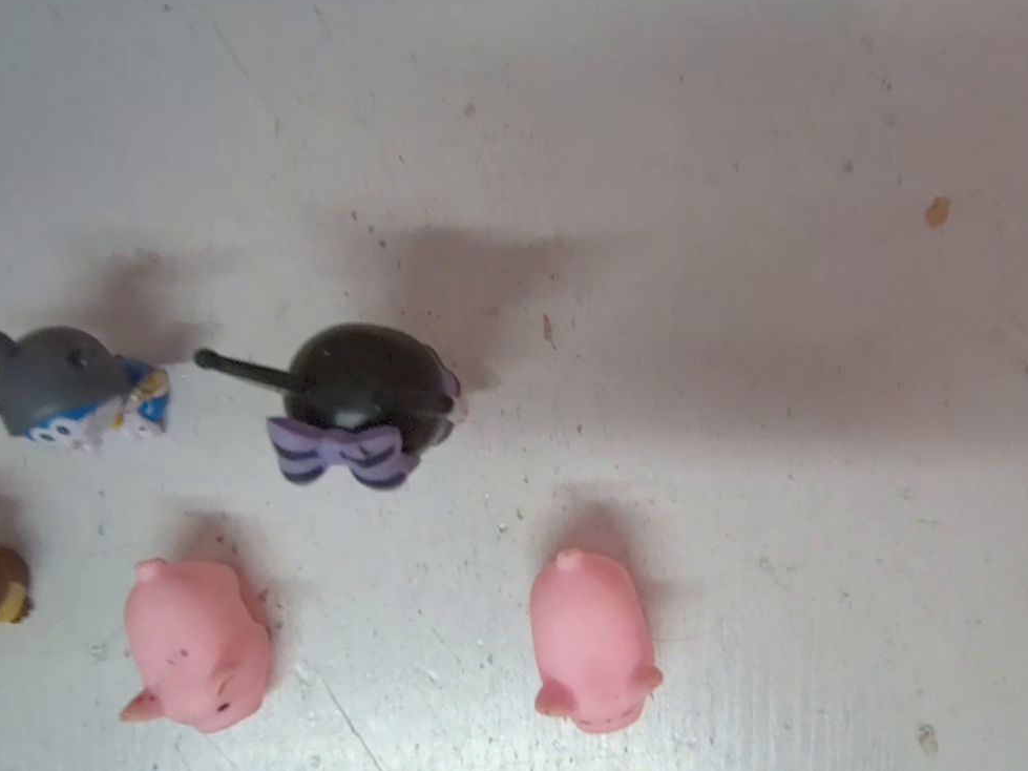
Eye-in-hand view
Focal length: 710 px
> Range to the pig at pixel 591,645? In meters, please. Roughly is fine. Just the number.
0.18
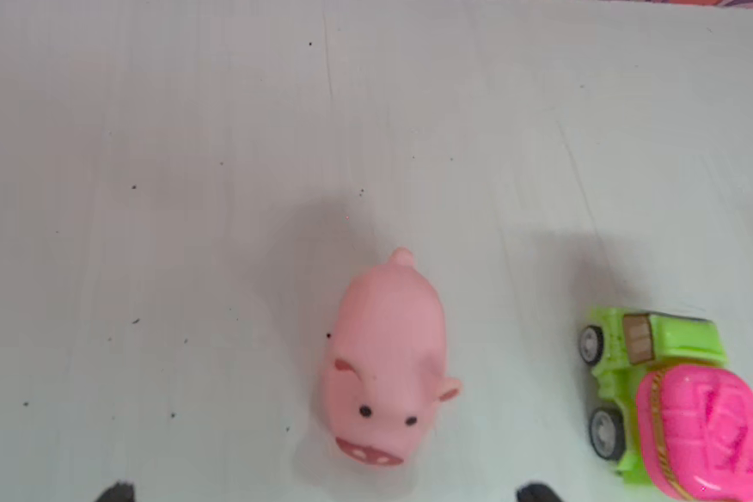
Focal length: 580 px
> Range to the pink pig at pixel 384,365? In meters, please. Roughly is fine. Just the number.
0.14
